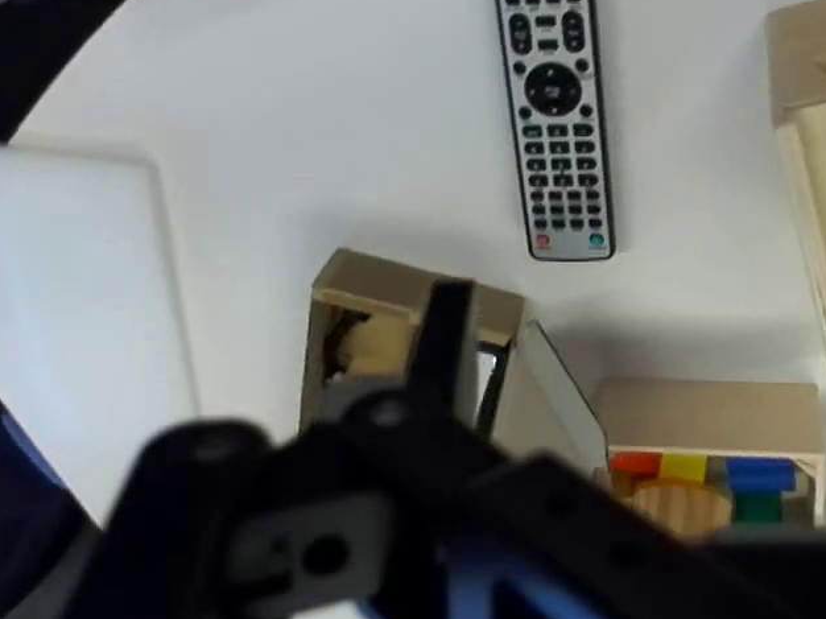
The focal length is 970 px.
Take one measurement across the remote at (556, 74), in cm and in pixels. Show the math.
Actual size ~ 4.9 cm
Endpoints: (507, 79), (599, 70)
Size in the image = sqrt((599 - 507)**2 + (79 - 70)**2) = 92 px
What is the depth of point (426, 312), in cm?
14.1
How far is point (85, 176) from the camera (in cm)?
61.2
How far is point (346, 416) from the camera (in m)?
0.115
